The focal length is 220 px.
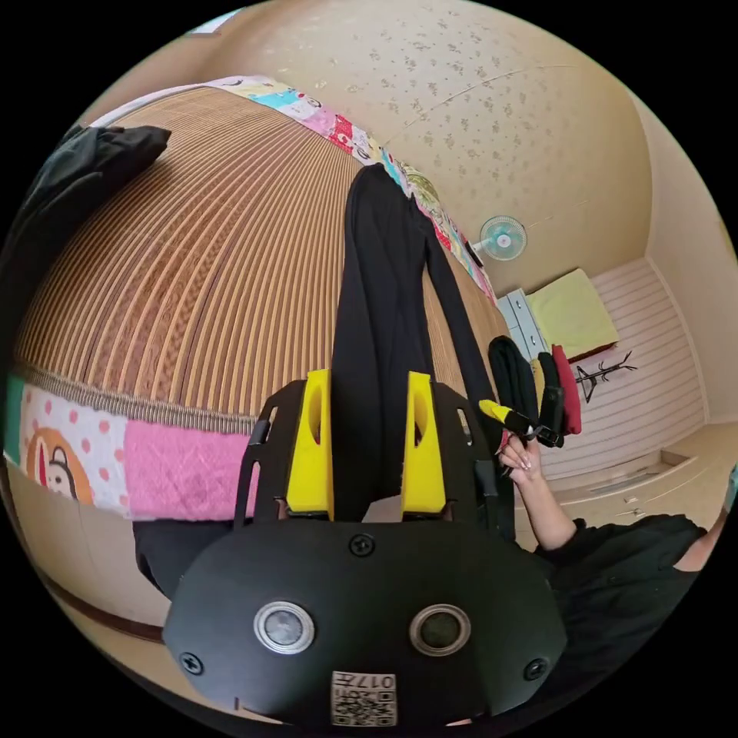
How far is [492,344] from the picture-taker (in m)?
0.810

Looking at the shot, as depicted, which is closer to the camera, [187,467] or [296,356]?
[187,467]

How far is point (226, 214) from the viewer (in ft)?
0.647

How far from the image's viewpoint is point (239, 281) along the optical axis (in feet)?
0.657

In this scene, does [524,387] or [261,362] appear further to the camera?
[524,387]

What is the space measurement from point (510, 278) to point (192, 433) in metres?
2.693

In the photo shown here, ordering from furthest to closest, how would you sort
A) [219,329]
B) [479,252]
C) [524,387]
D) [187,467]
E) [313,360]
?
[479,252]
[524,387]
[313,360]
[219,329]
[187,467]

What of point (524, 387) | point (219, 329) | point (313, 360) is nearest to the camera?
point (219, 329)

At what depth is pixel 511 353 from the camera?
77.1 cm

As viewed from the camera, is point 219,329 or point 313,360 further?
point 313,360

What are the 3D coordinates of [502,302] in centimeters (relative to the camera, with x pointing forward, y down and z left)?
(215.4, -86.0, -149.2)

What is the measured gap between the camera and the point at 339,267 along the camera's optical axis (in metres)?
0.322

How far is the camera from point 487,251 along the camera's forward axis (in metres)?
1.395

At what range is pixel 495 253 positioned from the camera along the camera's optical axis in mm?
1362

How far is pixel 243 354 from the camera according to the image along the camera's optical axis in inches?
7.42

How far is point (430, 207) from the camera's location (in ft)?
3.168

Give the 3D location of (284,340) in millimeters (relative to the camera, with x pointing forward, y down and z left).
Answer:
(222, -39, 96)

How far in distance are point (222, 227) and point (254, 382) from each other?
0.205 m

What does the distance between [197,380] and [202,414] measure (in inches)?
1.20

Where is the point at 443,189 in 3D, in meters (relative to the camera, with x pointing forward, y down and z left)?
(1.145, -1.332, -0.505)

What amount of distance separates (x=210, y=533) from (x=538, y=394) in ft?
3.868

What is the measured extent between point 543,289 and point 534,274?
0.231 metres

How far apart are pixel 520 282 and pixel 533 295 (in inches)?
9.44
